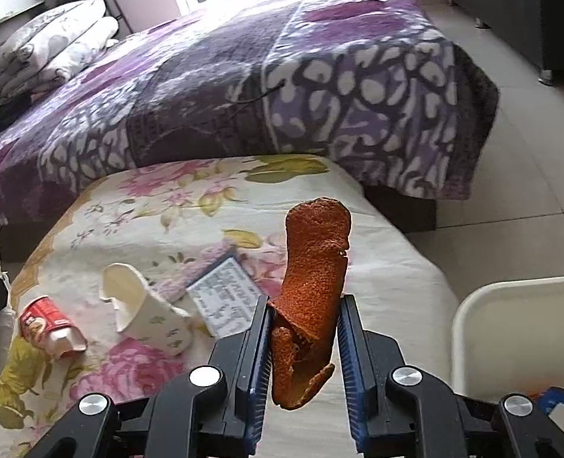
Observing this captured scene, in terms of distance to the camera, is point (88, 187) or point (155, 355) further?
point (88, 187)

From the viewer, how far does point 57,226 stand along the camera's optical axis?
21.73 inches

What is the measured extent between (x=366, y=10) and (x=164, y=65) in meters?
0.426

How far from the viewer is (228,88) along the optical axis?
51.8 cm

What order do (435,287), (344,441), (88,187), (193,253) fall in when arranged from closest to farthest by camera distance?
(344,441)
(435,287)
(193,253)
(88,187)

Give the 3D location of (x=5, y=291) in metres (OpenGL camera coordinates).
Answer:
(-0.144, -0.033, -0.148)

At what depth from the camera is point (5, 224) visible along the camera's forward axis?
2.711ft

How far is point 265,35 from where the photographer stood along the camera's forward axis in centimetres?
65.0

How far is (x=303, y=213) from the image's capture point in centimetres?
12.9

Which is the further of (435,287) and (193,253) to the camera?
(193,253)

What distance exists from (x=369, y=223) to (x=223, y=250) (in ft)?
0.500

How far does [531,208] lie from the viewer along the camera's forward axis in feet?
1.966

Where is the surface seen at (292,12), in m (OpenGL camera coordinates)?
(0.017, 0.517, -0.772)

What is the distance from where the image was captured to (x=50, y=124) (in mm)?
768

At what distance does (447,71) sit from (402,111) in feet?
0.323

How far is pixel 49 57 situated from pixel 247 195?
158.0 centimetres

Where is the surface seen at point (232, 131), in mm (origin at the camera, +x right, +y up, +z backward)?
(-75, 145, -531)

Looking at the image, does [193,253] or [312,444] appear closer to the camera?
[312,444]

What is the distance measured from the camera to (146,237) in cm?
42.2

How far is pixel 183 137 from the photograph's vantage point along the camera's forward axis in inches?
21.83

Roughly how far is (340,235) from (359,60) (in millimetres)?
415

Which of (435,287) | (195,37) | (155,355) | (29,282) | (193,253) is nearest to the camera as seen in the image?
(435,287)
